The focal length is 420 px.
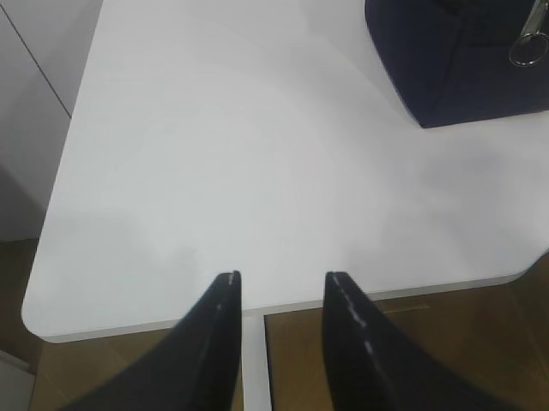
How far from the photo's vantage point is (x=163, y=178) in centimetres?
41.3

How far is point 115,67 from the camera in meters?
0.523

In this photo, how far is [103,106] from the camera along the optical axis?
482 millimetres

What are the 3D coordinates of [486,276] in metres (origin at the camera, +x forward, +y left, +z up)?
(0.336, -0.168, -0.068)

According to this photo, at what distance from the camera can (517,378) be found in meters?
0.830

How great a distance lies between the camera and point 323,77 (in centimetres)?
48.7

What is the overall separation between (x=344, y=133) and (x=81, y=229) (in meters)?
0.268

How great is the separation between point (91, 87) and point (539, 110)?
19.36 inches

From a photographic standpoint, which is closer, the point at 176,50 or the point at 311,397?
the point at 176,50

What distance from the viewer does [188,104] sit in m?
0.475

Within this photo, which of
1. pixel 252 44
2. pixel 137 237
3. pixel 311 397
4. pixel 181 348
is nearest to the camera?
pixel 181 348

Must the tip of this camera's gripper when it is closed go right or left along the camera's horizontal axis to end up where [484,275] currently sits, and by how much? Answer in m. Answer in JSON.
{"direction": "right", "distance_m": 0.163}

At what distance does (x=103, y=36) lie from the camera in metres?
0.564

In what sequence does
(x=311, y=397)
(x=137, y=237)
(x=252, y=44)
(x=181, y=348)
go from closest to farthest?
1. (x=181, y=348)
2. (x=137, y=237)
3. (x=252, y=44)
4. (x=311, y=397)

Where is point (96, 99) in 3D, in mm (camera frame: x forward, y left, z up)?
(490, 205, 106)

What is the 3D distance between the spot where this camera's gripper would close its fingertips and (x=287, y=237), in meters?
0.246

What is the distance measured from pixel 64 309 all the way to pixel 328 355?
0.296 m

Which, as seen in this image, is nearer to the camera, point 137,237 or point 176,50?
point 137,237

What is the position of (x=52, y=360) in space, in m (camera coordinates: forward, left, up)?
(0.867, 0.451, -0.346)

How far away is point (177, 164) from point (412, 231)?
23.1cm

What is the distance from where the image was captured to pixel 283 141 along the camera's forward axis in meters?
0.433

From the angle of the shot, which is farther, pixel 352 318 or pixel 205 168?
pixel 205 168

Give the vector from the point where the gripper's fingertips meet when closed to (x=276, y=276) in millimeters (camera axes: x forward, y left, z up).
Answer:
(225, 1, -34)

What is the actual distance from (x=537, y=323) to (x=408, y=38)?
759 mm

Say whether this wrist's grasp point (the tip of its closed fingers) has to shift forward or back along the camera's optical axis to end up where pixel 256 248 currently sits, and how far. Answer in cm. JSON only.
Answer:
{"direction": "forward", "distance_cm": 24.1}

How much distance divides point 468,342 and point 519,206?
1.985ft

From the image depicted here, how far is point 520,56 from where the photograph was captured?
361mm
